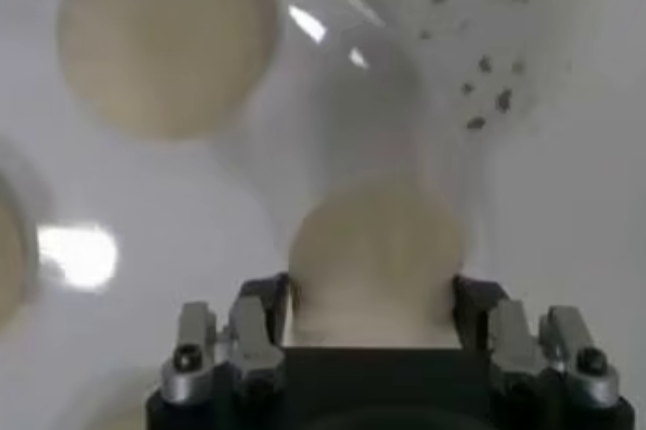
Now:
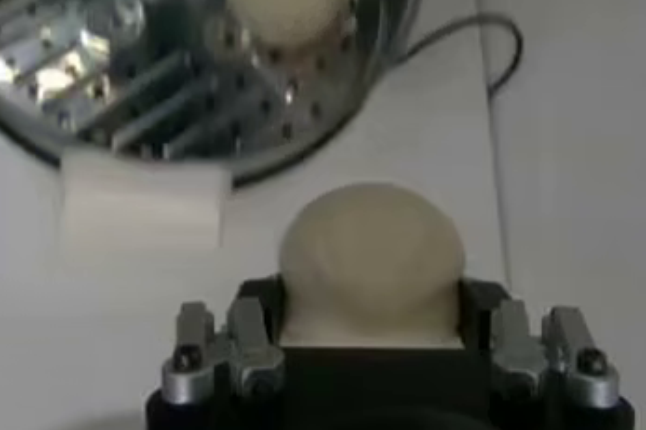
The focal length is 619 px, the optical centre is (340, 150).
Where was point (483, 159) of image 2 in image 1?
out of view
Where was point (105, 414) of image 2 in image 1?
out of view
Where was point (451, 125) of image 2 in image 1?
out of view
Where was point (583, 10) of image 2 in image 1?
out of view
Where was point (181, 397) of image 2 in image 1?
on the gripper
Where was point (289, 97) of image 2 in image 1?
out of view
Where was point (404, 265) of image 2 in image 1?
moved
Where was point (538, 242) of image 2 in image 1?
out of view
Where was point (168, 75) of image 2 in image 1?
out of view
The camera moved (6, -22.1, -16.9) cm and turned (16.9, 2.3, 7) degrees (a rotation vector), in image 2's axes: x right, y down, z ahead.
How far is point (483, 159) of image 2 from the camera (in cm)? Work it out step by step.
In image 1: out of view, so can't triangulate
Depth by eye ≈ 59.3 cm
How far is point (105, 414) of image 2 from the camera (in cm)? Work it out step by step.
In image 1: out of view, so can't triangulate
Depth by eye ≈ 45.2 cm
